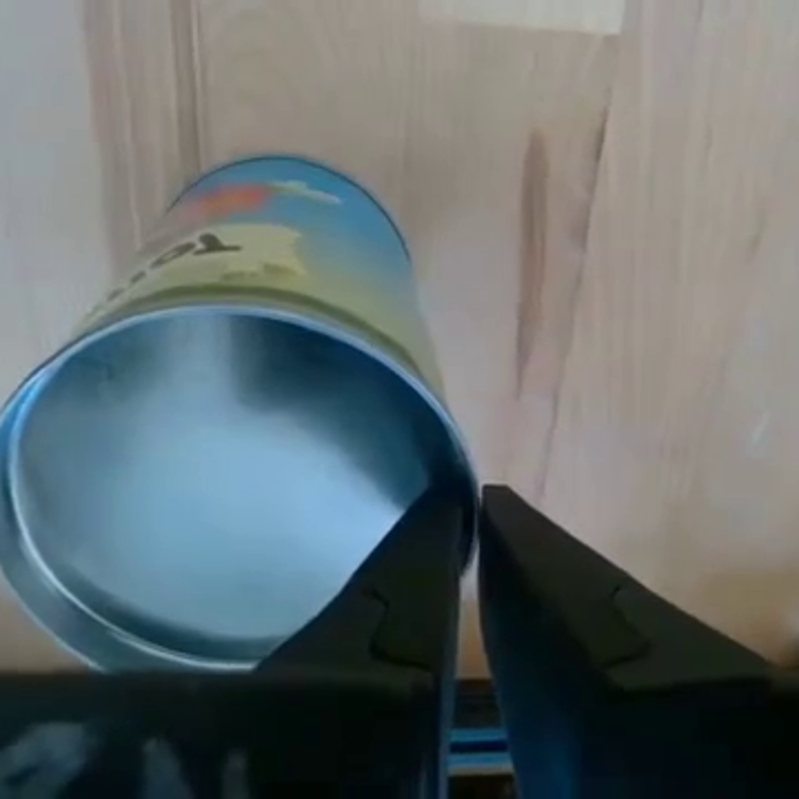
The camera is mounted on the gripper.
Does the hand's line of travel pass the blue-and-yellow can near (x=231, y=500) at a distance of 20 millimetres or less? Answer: no
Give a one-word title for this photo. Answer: Grasp
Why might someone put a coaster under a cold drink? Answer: To protect the table from moisture
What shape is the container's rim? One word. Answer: Round
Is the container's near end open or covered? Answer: The near end is open, showing the inside.
